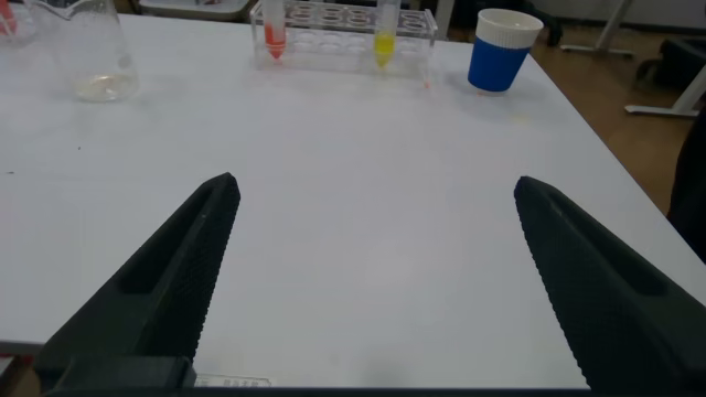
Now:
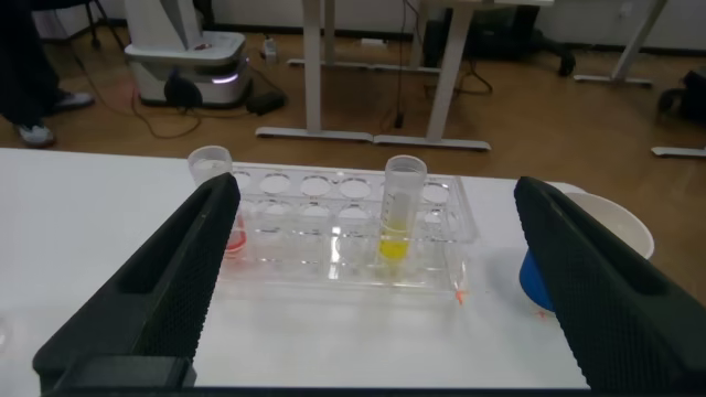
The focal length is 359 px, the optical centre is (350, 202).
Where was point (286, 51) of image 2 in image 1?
hidden
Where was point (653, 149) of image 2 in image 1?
[626, 107]
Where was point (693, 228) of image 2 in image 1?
[652, 170]
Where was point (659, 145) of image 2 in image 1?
[632, 104]
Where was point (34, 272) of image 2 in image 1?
[140, 62]
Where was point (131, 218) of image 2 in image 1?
[198, 44]
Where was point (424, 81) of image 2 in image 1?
hidden
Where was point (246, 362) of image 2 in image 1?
[288, 99]
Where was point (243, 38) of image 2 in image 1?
out of view
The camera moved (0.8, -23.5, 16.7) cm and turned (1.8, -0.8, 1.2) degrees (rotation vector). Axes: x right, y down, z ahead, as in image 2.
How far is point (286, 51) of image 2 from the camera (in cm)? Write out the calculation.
Match in image 1: hidden, so can't triangulate
Estimated depth ≈ 271.8 cm
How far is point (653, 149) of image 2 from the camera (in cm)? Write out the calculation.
Match in image 1: (626, 107)
Lens distortion: small
Corrected for the turn = (626, 107) rotated by (-1.8, 0.8, -1.2) degrees = (630, 112)
Shift in y = 112 - 149 = -37 px
Pixels from centre = 112 - 202 = -90 px
Depth = (focal length * move down - pixels from centre * move ahead) / shift = (359 * (-23.5) - (-90) * 16.7) / (-37) = (-8436.5 - (-1503)) / (-37) = -6933.5 / (-37) = 187.4 cm
